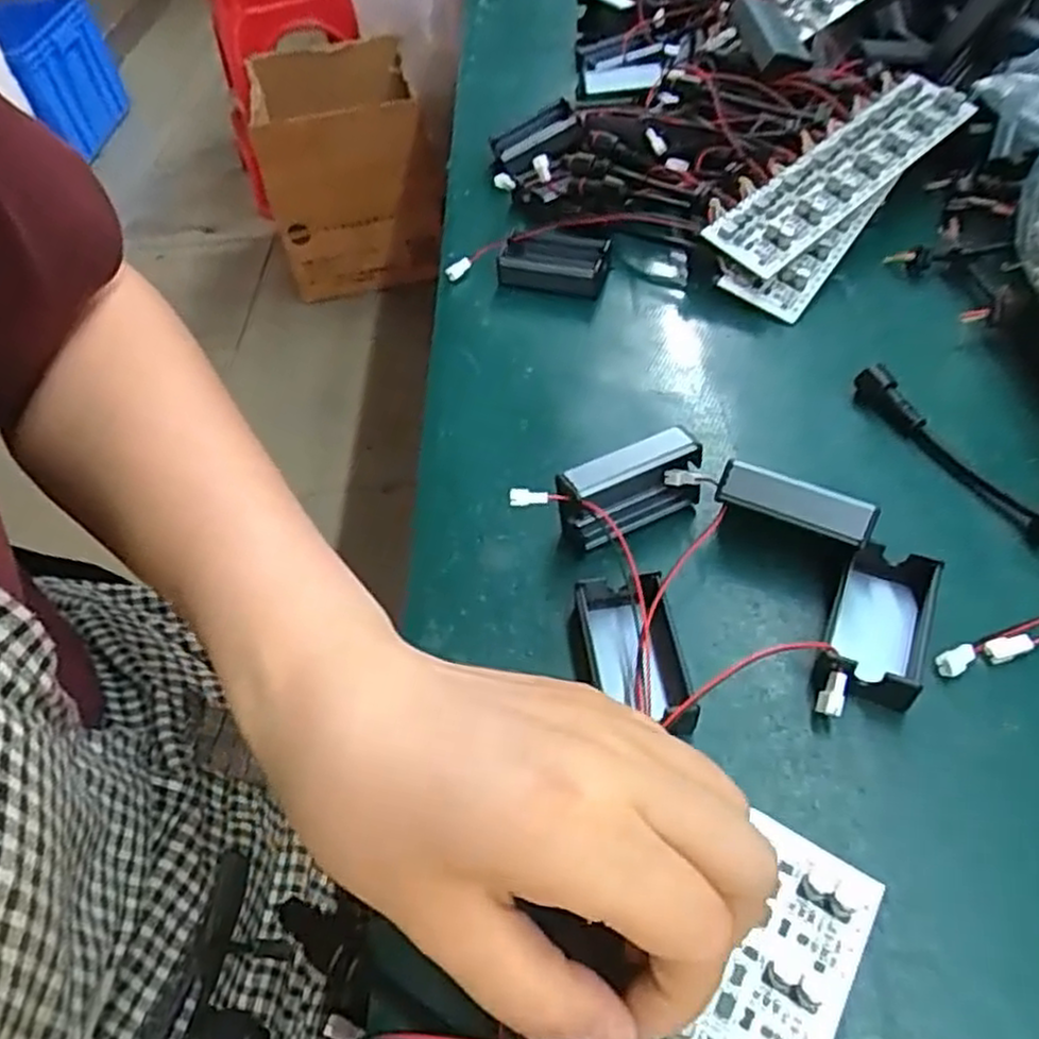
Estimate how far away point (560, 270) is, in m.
0.39
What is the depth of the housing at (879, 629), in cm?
25.6
